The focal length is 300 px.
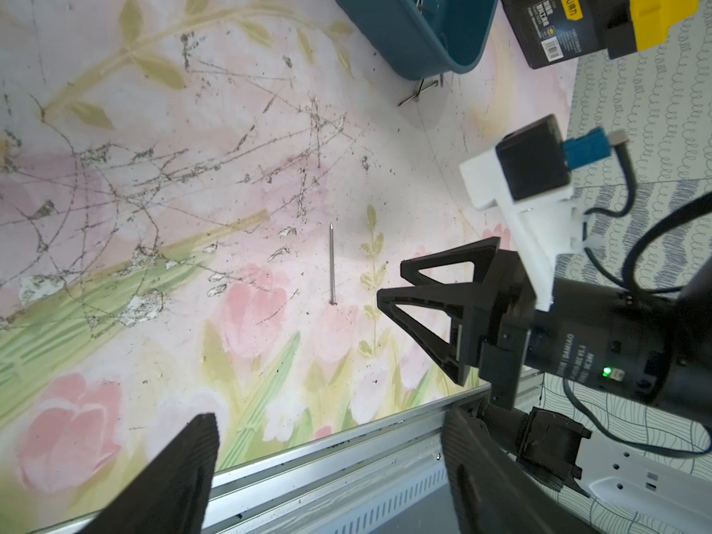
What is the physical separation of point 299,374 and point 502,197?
21.6 cm

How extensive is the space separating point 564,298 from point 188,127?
257 mm

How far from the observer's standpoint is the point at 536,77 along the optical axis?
0.552m

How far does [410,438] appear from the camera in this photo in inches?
16.31

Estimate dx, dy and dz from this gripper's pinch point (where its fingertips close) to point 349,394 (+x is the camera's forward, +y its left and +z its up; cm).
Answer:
(23.3, 0.0, -8.0)

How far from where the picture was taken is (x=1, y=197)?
138 mm

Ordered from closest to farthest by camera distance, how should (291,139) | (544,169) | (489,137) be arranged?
(544,169) < (291,139) < (489,137)

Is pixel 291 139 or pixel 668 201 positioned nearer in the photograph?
pixel 291 139

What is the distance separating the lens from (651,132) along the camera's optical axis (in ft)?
2.138

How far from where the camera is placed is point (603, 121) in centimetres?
70.8

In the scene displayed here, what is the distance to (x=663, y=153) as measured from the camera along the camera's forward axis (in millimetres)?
637

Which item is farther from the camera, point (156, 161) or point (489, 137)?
point (489, 137)

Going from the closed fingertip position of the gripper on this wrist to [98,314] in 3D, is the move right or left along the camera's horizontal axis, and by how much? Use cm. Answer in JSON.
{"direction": "left", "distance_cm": 15.0}

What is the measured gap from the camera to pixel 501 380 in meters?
0.182

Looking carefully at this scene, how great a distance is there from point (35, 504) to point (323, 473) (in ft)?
0.743

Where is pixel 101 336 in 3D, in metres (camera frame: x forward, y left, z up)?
(0.174, 0.159, -0.040)

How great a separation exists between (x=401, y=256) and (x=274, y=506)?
26.9cm

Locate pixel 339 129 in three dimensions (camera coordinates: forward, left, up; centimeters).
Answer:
(27.8, 1.7, 12.1)

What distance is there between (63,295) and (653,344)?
0.318 m

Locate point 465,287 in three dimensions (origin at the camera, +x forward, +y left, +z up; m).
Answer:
(0.192, -0.066, -0.012)

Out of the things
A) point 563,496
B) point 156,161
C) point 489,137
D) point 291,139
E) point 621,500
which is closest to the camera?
point 156,161

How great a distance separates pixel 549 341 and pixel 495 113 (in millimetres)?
400

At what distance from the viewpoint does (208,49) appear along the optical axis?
0.195 metres

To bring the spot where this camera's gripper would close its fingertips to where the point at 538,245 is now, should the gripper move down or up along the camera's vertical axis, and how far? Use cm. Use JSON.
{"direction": "up", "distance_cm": 6.0}

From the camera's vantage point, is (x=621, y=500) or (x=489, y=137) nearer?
(x=621, y=500)

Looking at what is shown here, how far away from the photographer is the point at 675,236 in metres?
0.620

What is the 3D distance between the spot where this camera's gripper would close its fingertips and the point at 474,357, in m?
0.125
